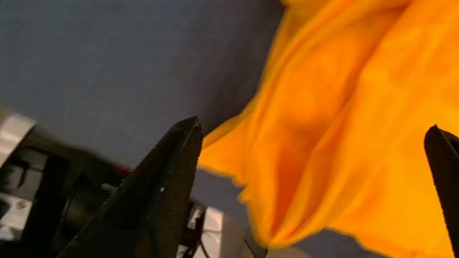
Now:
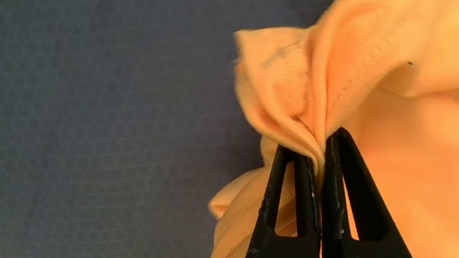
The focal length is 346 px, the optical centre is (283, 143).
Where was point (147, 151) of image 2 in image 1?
out of view
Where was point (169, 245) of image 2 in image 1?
[176, 5]
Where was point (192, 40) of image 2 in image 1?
out of view
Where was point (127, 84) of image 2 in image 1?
out of view
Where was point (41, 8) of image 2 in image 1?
out of view
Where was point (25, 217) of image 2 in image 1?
out of view
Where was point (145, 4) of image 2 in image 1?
out of view
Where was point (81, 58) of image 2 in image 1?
out of view
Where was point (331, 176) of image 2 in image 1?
on the gripper
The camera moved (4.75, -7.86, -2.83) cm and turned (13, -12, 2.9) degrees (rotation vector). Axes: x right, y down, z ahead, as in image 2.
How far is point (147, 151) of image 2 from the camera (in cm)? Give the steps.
In image 1: out of view, so can't triangulate
Estimated depth ≈ 18.6 cm
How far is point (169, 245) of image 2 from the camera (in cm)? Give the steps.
In image 1: (176, 5)
Lens distortion: small
With the camera's turn undone = (176, 5) rotated by (-13, 12, -2.9) degrees = (251, 97)
Disparity in y = 97 − 245 = -148 px
Pixels from centre = 97 − 143 = -46 px
Depth = (focal length × move down − pixels from centre × move ahead) ÷ disparity = (346 × (-7.86) − (-46) × (-2.83)) ÷ (-148) = (-2719.56 − 130.18) ÷ (-148) = -2849.74 ÷ (-148) = 19.3 cm
